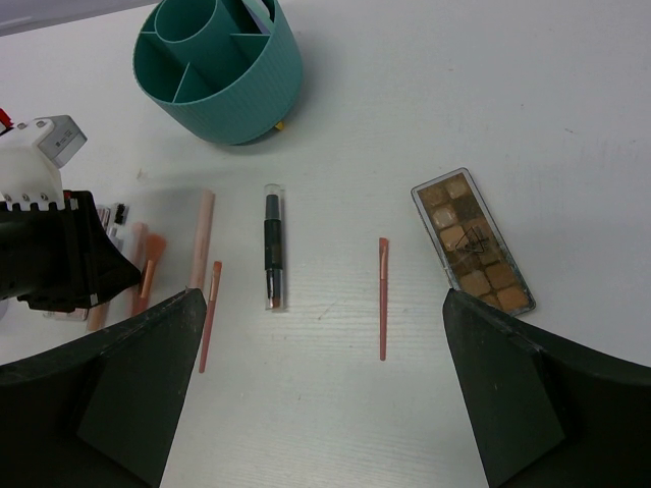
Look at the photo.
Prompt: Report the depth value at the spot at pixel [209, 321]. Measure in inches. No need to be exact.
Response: 15 in

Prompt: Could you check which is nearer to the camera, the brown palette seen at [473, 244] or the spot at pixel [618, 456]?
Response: The spot at pixel [618, 456]

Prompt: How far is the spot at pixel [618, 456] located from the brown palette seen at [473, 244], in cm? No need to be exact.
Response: 28 cm

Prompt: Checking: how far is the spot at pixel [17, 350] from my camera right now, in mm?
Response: 440 mm

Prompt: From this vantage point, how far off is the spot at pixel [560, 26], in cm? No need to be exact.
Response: 36 cm

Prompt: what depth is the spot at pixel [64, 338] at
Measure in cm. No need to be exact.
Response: 43 cm

